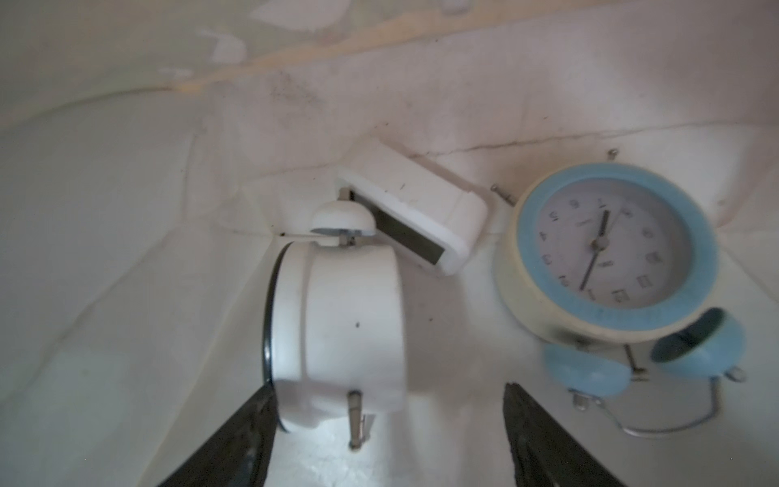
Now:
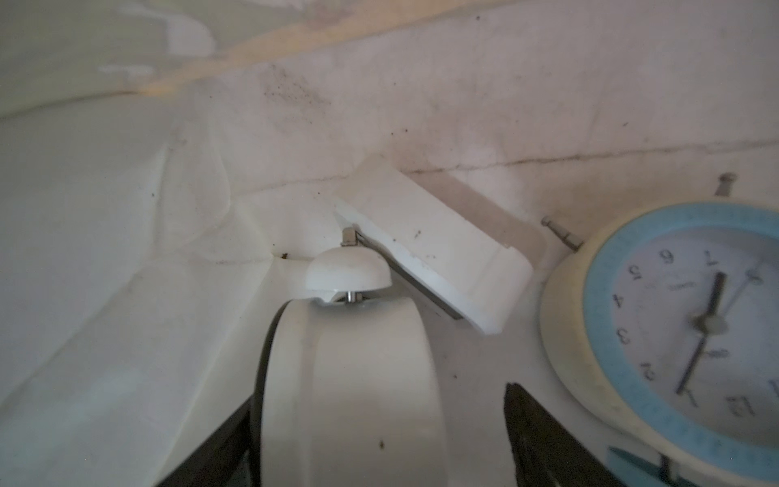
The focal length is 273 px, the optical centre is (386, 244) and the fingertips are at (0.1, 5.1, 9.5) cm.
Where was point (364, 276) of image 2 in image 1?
[355, 218]
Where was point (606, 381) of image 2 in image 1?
[533, 284]
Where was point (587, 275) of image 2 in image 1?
[519, 216]
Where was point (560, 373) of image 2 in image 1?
[509, 304]
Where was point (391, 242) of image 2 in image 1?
[383, 194]
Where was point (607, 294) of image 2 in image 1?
[534, 230]
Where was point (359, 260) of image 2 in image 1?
[352, 207]
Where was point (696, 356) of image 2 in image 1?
[591, 265]
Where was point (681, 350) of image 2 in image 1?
[583, 264]
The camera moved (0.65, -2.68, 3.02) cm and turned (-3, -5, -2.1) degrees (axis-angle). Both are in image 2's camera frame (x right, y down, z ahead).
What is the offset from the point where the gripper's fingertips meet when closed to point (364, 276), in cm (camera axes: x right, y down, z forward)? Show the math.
Match in image 1: (355, 218)
Lens distortion: small
Corrected for the turn = (355, 218) rotated by (3, 5, 2.1) degrees = (380, 203)
Disparity in y = 203 − 276 = -73 px
Pixels from centre = 203 − 244 = -41 px
Depth = (focal length × move down − pixels from centre × move ahead) ÷ disparity = (273 × (-2.68) − (-41) × 3.02) ÷ (-73) = (-731.64 − (-123.82)) ÷ (-73) = -607.82 ÷ (-73) = 8.3 cm
Right of the camera = (x − centre x) × depth ÷ focal length = (364 − 386) × 8.3 ÷ 273 = -0.7 cm
Down from the camera = (y − centre y) × depth ÷ focal length = (276 − 244) × 8.3 ÷ 273 = 1.0 cm
From the fingertips = (right, down, depth) − fingertips = (-0.7, 1.0, 8.3) − (0.1, 5.1, 9.5) = (-0.8, -4.1, -1.2) cm
Would closing now pinch that exact spot? no
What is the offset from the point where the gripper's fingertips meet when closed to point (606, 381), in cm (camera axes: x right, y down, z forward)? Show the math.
Match in image 1: (533, 284)
Lens distortion: small
Corrected for the turn = (533, 284) rotated by (3, 5, 2.1) degrees = (563, 277)
Disparity in y = 277 − 381 = -104 px
Pixels from centre = 277 − 244 = 33 px
Depth = (focal length × move down − pixels from centre × move ahead) ÷ disparity = (273 × (-2.68) − 33 × 3.02) ÷ (-104) = (-731.64 − 99.66) ÷ (-104) = -831.3 ÷ (-104) = 8.0 cm
Right of the camera ≈ 6.5 cm
Down from the camera ≈ 3.8 cm
From the fingertips = (right, down, depth) − fingertips = (6.5, 3.8, 8.0) − (0.1, 5.1, 9.5) = (6.4, -1.3, -1.5) cm
Would closing now pinch that exact spot? no
